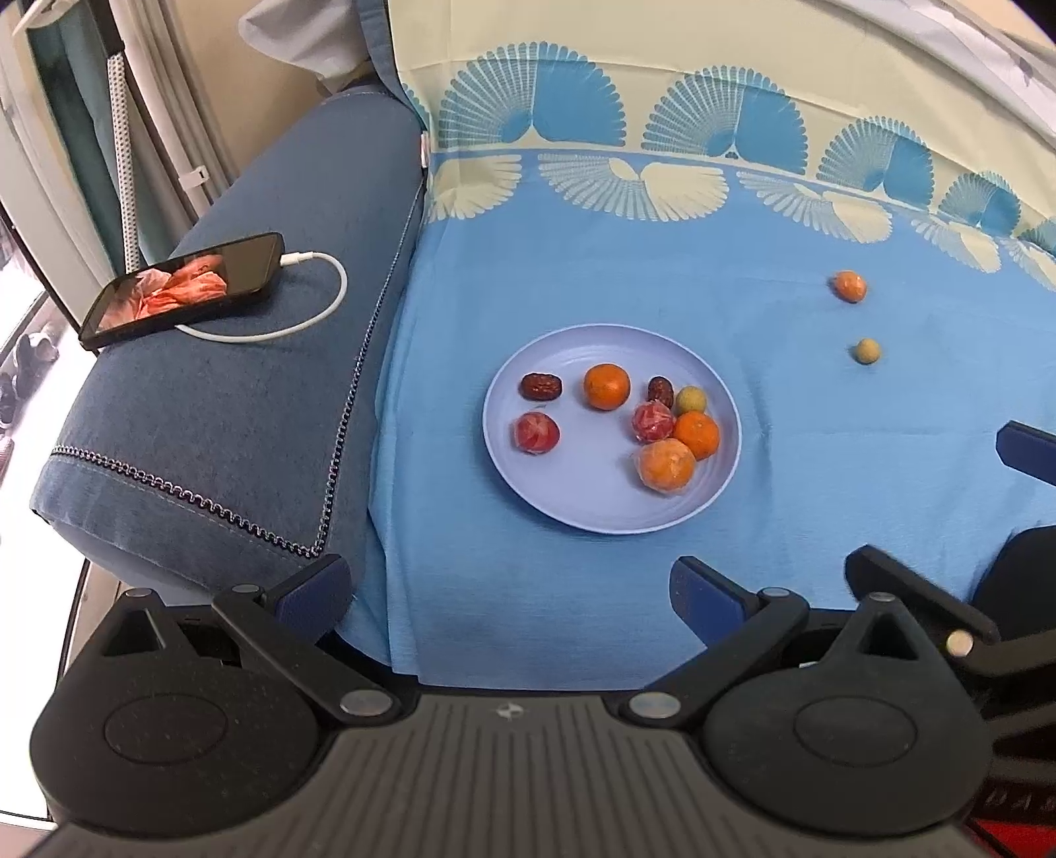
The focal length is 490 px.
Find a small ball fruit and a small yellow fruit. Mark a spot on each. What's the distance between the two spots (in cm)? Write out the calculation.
Small ball fruit: pixel (654, 421), depth ≈ 35.4 cm
Small yellow fruit: pixel (866, 352), depth ≈ 40.0 cm
Difference across the image ≈ 26.6 cm
Depth difference = 40.0 - 35.4 = 4.6 cm
Distance = √(difference across the image² + depth difference²) = √(26.6² + 4.6²) = 27.0 cm
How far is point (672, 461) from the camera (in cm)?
32.6
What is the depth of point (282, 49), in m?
0.472
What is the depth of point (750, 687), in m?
0.060
